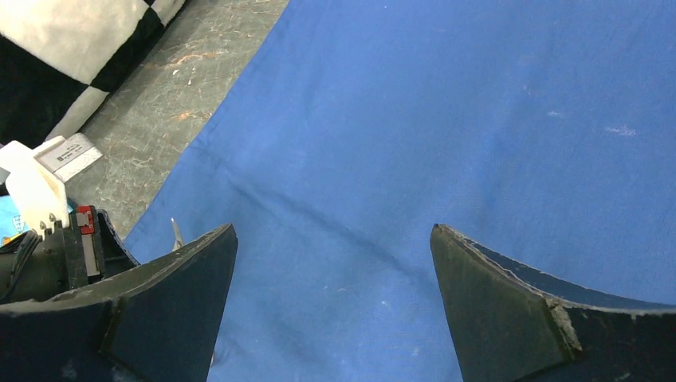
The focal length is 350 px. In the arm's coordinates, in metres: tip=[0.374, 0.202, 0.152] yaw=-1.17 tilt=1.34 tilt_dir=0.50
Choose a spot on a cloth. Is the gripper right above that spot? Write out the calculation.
Cloth: at (473, 115)
Going straight down, the gripper lands at: (399, 282)
Gap right in the picture ≈ 0.074 m
Gap up in the picture ≈ 0.131 m
Picture right, in the arm's axes = (cos(yaw), sin(yaw)) = (cos(-1.17), sin(-1.17)) = (0.390, -0.921)
Picture up, in the arm's axes = (-sin(yaw), cos(yaw)) = (0.921, 0.390)
Move = gap right * picture right + gap up * picture up = 0.074 * (0.390, -0.921) + 0.131 * (0.921, 0.390) = (0.150, -0.017) m
New position = tip + move = (0.374, 0.202) + (0.150, -0.017) = (0.524, 0.185) m
Length of the move = sqrt(0.150^2 + (-0.017)^2) = 0.151 m
Lined up (within 0.02 m)? 0.151 >= 0.02, so no
